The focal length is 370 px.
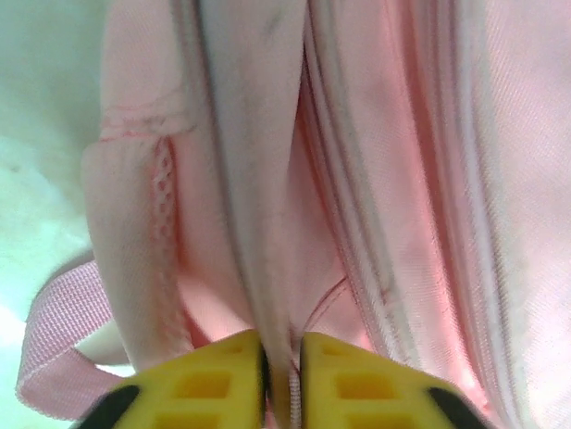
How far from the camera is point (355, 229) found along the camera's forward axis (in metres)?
0.138

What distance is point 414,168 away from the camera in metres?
0.142

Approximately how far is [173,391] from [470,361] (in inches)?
6.21

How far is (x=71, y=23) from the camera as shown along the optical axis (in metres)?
0.120

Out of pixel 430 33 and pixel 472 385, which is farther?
pixel 472 385

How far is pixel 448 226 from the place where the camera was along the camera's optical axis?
0.148 meters

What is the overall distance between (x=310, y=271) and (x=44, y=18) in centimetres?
12.5

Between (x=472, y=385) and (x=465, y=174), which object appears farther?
(x=472, y=385)

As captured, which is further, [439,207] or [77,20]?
[439,207]

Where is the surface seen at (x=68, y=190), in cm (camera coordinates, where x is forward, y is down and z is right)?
(13.1, -0.9, -7.9)

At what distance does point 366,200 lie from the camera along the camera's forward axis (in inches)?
5.37

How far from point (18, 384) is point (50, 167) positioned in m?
0.080

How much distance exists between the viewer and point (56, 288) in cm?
13.3

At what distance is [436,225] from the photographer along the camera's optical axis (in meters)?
0.150

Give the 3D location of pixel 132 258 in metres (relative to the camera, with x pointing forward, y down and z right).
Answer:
(0.103, 0.013, -0.044)

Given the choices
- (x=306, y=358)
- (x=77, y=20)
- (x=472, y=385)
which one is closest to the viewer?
(x=306, y=358)

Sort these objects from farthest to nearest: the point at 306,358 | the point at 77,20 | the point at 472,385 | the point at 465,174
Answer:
the point at 472,385 → the point at 465,174 → the point at 77,20 → the point at 306,358

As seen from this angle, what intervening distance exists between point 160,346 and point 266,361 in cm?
4.1

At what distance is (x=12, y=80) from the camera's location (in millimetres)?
116

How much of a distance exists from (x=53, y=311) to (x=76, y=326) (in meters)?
0.010

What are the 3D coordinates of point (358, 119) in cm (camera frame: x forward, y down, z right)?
(13.1, -3.4, 2.6)

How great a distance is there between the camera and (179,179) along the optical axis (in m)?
0.111

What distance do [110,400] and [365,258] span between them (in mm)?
102
